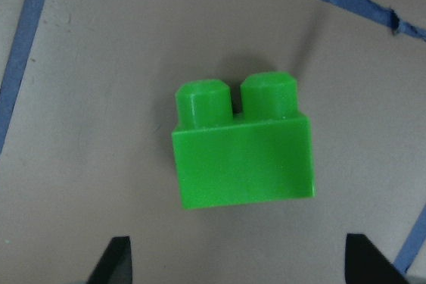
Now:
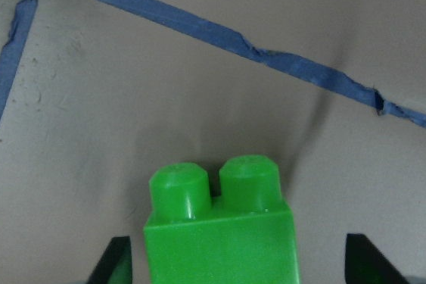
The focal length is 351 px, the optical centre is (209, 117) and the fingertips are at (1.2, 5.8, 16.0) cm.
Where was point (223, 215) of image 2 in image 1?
[244, 122]
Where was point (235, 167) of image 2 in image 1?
[256, 79]
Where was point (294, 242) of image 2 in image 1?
[310, 146]
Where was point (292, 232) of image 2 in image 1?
[308, 136]
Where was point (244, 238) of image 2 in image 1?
[263, 143]
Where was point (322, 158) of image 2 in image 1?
[338, 77]
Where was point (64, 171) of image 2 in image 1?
[94, 89]
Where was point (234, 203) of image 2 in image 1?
[254, 111]
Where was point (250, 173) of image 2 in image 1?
[269, 83]
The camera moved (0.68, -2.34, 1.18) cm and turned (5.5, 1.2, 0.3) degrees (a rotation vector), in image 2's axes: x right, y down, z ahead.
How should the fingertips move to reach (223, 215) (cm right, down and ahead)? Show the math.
Same point in image 1: (244, 122)
Lens distortion: small
Without the rotation = (244, 122) rotated by (-5.5, -1.2, -0.3) degrees = (237, 156)
Disparity in y = 156 - 215 = -59 px
Pixels from centre = 156 - 117 = 39 px
Depth = (focal length * move down - pixels from centre * move ahead) / disparity = (351 * (-2.34) - 39 * 1.18) / (-59) = (-821.34 - 46.02) / (-59) = -867.36 / (-59) = 14.7 cm
Right of the camera = (x - centre x) * depth / focal length = (223 - 209) * 14.7 / 351 = 0.6 cm
Down from the camera = (y - centre y) * depth / focal length = (215 - 117) * 14.7 / 351 = 4.1 cm
Offset = (right, down, depth) - fingertips = (0.6, 4.1, 14.7) - (1.2, 5.8, 16.0) = (-0.6, -1.7, -1.3) cm
Between the fingers? no
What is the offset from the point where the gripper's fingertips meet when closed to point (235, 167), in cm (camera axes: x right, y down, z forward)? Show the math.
Same point in image 1: (256, 79)
Lens distortion: small
Without the rotation = (256, 79) rotated by (-5.5, -1.2, -0.3) degrees = (248, 113)
Disparity in y = 113 - 167 = -54 px
Pixels from centre = 113 - 117 = -4 px
Depth = (focal length * move down - pixels from centre * move ahead) / disparity = (351 * (-2.34) - (-4) * 1.18) / (-54) = (-821.34 - (-4.72)) / (-54) = -816.62 / (-54) = 15.1 cm
Right of the camera = (x - centre x) * depth / focal length = (235 - 209) * 15.1 / 351 = 1.1 cm
Down from the camera = (y - centre y) * depth / focal length = (167 - 117) * 15.1 / 351 = 2.2 cm
Offset = (right, down, depth) - fingertips = (1.1, 2.2, 15.1) - (1.2, 5.8, 16.0) = (-0.1, -3.6, -0.9) cm
Between the fingers? no
